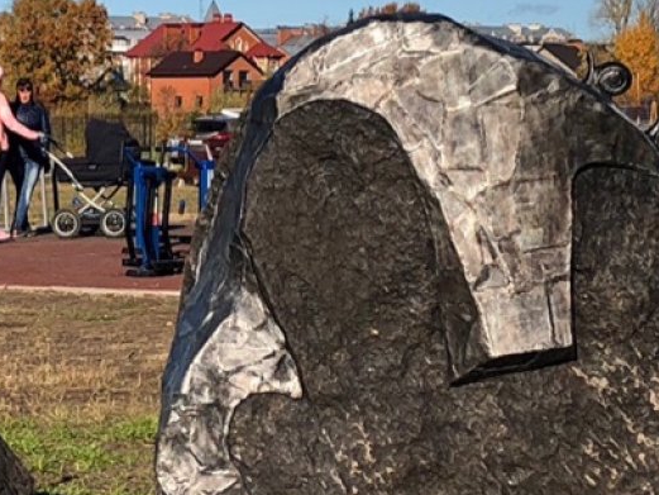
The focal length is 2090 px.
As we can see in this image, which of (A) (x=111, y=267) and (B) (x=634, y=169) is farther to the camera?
(A) (x=111, y=267)

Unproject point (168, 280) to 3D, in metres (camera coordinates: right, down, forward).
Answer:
(-1.46, 0.30, 18.99)

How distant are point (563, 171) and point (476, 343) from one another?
1.68ft

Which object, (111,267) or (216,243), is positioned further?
(111,267)

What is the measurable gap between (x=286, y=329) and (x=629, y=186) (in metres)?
0.98

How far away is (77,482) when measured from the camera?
368 inches

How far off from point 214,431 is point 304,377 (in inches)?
10.8

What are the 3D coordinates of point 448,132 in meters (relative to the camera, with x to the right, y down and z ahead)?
(0.31, -0.30, 5.51)

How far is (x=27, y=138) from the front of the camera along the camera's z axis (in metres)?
23.2

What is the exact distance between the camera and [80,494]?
29.8 ft

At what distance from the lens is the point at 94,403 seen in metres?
11.7

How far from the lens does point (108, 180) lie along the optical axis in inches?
933

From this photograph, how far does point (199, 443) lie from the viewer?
548 cm

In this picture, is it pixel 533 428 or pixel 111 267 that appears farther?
pixel 111 267

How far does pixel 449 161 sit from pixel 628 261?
542 mm

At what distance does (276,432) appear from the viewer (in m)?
5.49

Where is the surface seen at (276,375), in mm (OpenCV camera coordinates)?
(-140, 337, 5496)

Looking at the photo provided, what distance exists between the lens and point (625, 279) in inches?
218

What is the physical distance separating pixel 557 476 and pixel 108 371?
7.69 meters

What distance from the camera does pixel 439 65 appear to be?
18.2 feet

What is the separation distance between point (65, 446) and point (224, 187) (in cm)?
448
